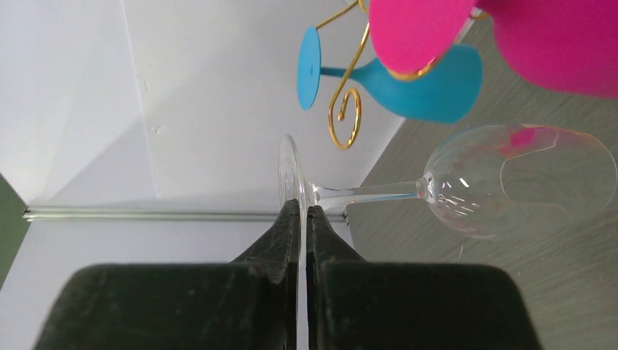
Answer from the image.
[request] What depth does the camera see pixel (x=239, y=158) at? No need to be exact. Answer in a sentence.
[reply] The estimated depth of pixel (x=239, y=158) from the camera is 83 cm.
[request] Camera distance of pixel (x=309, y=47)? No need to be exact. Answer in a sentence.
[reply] Pixel (x=309, y=47) appears at a camera distance of 29 cm.
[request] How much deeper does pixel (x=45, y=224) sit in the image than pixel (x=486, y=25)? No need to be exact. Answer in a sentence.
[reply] The camera's distance to pixel (x=45, y=224) is greater than its distance to pixel (x=486, y=25) by 35 cm.
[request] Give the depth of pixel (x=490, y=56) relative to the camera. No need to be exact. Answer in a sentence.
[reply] Relative to the camera, pixel (x=490, y=56) sits at a depth of 51 cm.
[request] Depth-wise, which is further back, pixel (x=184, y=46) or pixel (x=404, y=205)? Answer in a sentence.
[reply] In this photo, of pixel (x=184, y=46) and pixel (x=404, y=205), the more distant one is pixel (x=404, y=205).
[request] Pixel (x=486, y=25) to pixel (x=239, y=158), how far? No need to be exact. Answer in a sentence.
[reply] Going straight from pixel (x=486, y=25) to pixel (x=239, y=158) covers 61 cm.
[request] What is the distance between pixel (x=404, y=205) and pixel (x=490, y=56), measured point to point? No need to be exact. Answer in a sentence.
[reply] The 3D distance between pixel (x=404, y=205) and pixel (x=490, y=56) comes to 35 cm.
